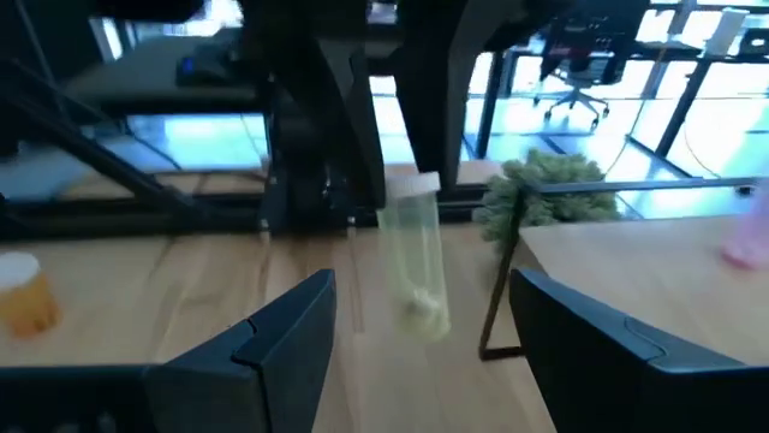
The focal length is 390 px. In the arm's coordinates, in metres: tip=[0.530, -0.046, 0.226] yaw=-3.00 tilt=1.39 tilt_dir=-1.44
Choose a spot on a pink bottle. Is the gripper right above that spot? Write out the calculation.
Pink bottle: pixel (746, 247)
Where the gripper would land: below the image
Offset right in the image ≈ 0.228 m
Offset up in the image ≈ 0.125 m
Image right, in the arm's axes = (cos(yaw), sin(yaw)) = (cos(-3.00), sin(-3.00)) = (-0.990, -0.141)
Image up, in the arm's axes = (-sin(yaw), cos(yaw)) = (0.141, -0.990)
Move = offset right × image right + offset up × image up = 0.228 × (-0.990, -0.141) + 0.125 × (0.141, -0.990) = (-0.208, -0.156) m
New position = tip + move = (0.530, -0.046) + (-0.208, -0.156) = (0.322, -0.202) m
Distance to move = √((-0.208)² + (-0.156)²) = 0.260 m
Lined up (within 0.02 m)? 0.260 ≥ 0.02, so no
